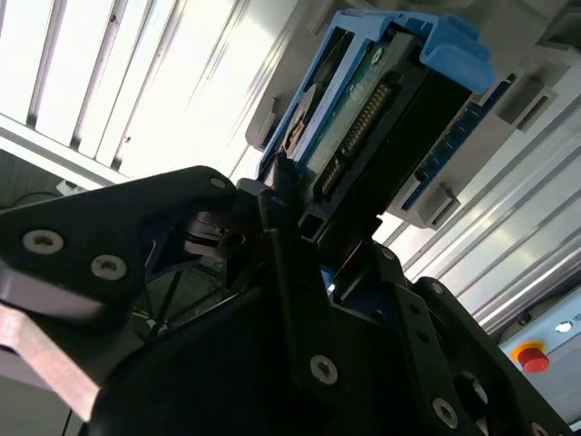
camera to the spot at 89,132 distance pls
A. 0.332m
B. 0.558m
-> A. 0.332m
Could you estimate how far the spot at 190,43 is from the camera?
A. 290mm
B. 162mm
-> A. 290mm
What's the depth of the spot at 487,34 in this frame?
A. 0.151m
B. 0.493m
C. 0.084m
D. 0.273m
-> A. 0.151m
